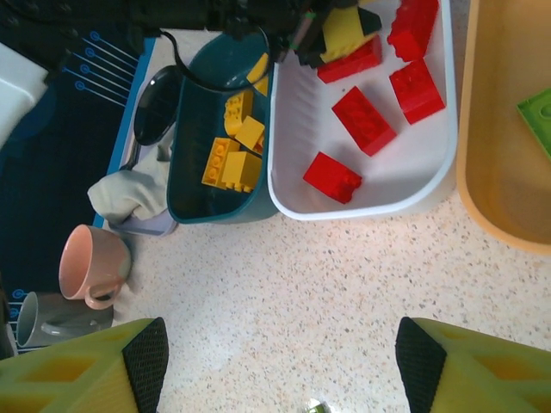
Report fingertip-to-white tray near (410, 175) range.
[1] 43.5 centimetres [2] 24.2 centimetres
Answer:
[2] 24.2 centimetres
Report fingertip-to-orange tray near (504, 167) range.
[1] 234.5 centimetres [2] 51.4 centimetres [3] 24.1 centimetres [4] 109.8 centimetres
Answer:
[3] 24.1 centimetres
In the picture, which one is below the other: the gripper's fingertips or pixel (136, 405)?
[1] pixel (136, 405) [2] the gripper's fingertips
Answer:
[1] pixel (136, 405)
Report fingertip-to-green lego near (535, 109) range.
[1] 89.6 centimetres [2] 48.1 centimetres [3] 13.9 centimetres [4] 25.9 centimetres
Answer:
[4] 25.9 centimetres
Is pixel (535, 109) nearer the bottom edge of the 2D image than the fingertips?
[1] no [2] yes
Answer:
[1] no
